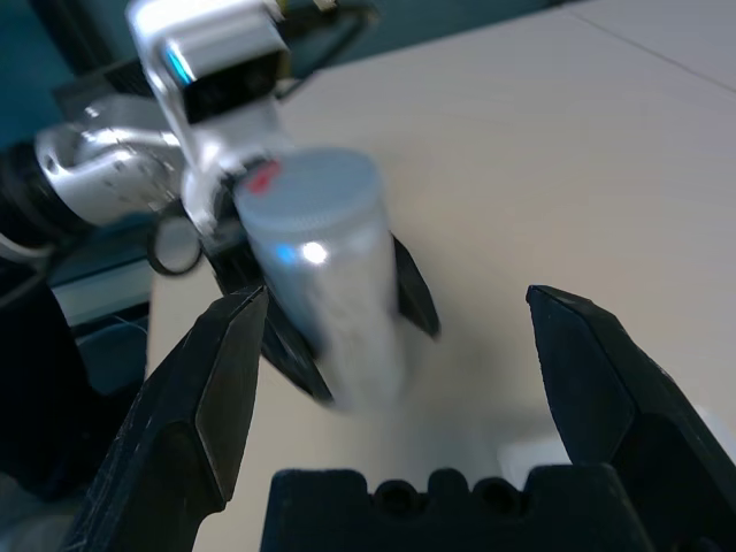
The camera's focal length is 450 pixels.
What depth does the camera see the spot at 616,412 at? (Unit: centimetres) approx. 8.0cm
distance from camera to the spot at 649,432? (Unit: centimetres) approx. 7.5cm
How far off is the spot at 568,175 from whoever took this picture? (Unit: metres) approx. 0.429m
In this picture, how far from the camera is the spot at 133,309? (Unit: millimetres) approx. 1262mm
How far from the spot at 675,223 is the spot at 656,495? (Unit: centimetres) approx. 36.4cm
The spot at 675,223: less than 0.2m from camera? no
